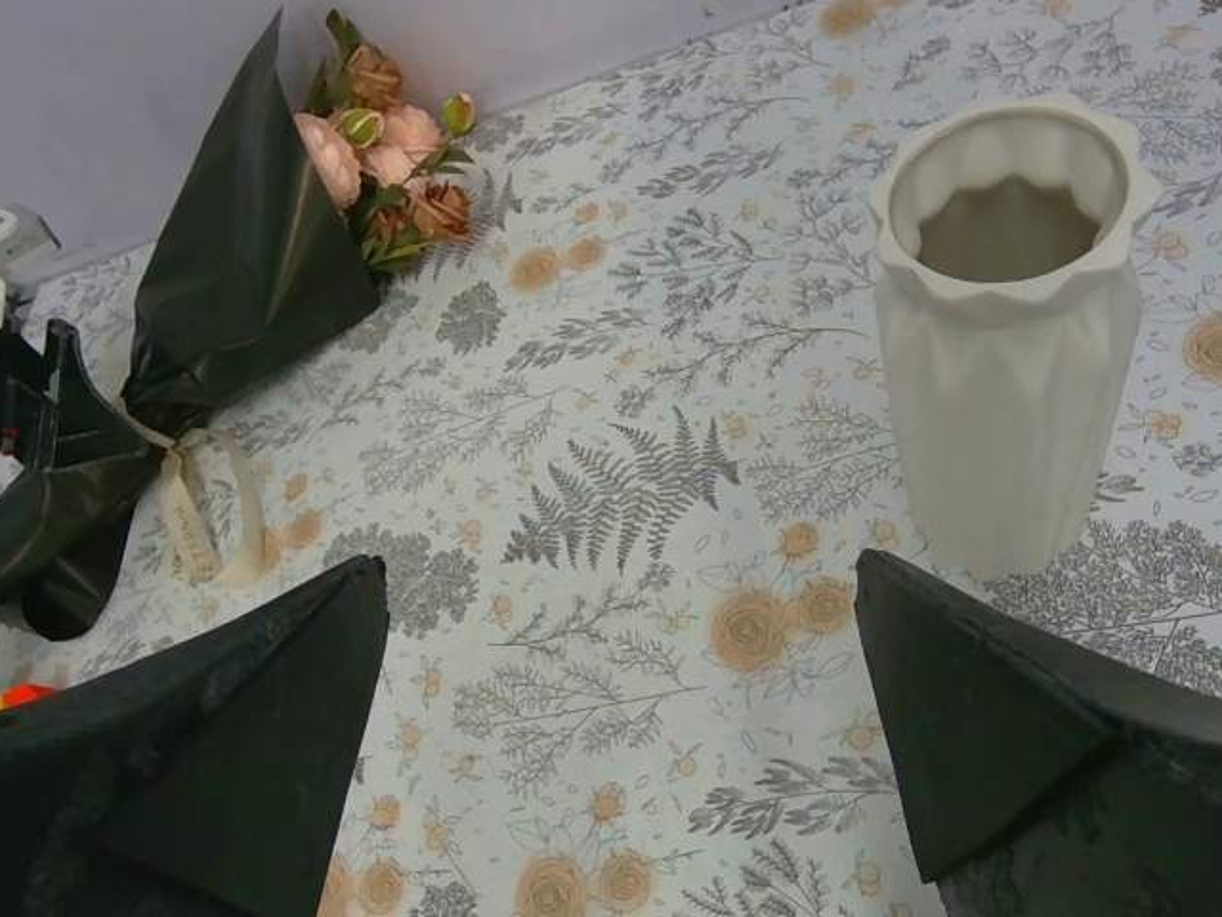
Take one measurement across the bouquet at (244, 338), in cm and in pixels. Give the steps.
True span ≈ 50.8 cm
Endpoints: (75, 636), (398, 71)
Apparent span = √((398 − 75)² + (636 − 71)²) = 651 px
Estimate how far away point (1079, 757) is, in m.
0.08
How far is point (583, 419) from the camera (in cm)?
53.8
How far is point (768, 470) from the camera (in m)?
0.48
